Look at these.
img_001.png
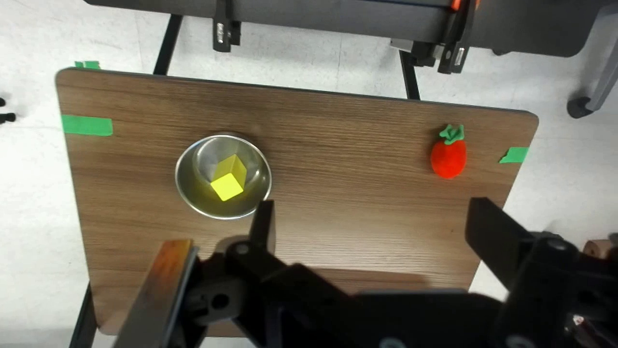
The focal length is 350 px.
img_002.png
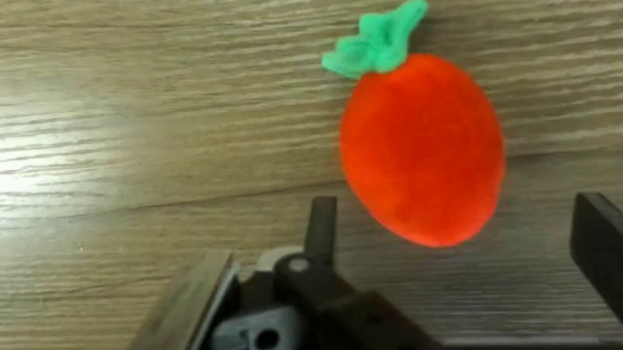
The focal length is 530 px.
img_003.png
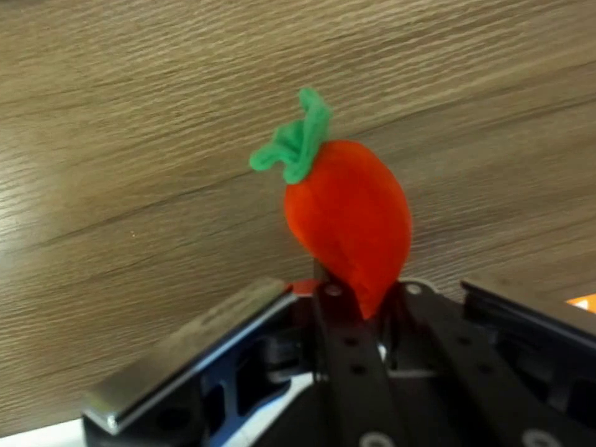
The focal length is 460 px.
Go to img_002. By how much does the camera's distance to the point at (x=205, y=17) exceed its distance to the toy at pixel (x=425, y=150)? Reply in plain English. Measured from the camera, the point at (x=205, y=17) sits behind the toy at pixel (x=425, y=150) by 2.6 cm.
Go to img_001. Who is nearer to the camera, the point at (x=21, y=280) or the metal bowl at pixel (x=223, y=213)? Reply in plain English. Between the point at (x=21, y=280) and the metal bowl at pixel (x=223, y=213), the lens is nearest to the metal bowl at pixel (x=223, y=213).
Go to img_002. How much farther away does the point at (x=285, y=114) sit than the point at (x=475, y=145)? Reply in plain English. Relative to the point at (x=475, y=145), the point at (x=285, y=114) is further back by 3.6 cm.
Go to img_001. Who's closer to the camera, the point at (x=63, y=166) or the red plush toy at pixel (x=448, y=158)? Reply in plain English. Comparing the point at (x=63, y=166) and the red plush toy at pixel (x=448, y=158), the smaller distance from the camera belongs to the red plush toy at pixel (x=448, y=158).
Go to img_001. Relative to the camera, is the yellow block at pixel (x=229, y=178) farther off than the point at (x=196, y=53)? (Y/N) N
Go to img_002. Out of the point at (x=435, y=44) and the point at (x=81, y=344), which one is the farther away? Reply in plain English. Comparing the point at (x=435, y=44) with the point at (x=81, y=344), the object at greater depth is the point at (x=81, y=344).
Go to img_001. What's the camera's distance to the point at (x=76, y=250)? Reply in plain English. The point at (x=76, y=250) has a depth from the camera of 141.9 cm.
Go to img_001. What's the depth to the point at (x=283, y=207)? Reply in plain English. From the lens, the point at (x=283, y=207) is about 53.6 cm away.
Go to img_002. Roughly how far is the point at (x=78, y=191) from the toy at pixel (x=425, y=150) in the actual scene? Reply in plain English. The distance separating the point at (x=78, y=191) and the toy at pixel (x=425, y=150) is roughly 14.6 cm.
